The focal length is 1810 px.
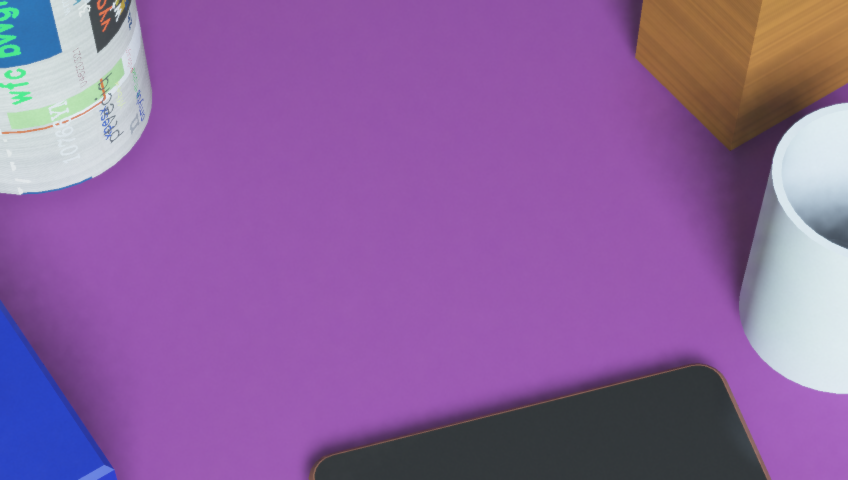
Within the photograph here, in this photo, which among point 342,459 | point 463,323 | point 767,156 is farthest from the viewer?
point 767,156

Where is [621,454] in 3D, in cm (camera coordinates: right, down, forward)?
(6.6, 7.1, 60.3)

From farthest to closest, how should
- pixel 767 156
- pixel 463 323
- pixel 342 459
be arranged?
pixel 767 156 → pixel 463 323 → pixel 342 459

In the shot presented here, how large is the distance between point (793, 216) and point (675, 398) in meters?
0.080

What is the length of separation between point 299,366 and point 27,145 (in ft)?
0.414

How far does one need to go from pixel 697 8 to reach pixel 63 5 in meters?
0.226

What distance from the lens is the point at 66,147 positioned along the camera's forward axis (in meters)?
0.655

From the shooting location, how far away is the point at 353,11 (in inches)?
28.86

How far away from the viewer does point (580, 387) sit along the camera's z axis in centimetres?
62.8

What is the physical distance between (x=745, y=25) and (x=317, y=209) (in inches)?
6.66

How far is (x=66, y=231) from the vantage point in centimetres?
66.8

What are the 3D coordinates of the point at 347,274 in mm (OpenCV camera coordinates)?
(-28, 12, 656)

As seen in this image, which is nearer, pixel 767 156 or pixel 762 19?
pixel 762 19

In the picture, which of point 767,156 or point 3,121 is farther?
point 767,156

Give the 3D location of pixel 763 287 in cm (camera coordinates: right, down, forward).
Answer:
(11.5, 1.6, 61.2)

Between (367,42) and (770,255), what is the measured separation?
0.203 metres

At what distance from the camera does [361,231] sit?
668mm

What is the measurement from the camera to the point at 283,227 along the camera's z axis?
669 mm

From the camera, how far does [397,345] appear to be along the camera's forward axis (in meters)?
0.638

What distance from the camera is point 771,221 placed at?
0.590m

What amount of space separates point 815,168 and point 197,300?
22.2 centimetres

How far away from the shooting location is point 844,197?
0.641m

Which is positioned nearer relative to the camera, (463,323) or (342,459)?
(342,459)
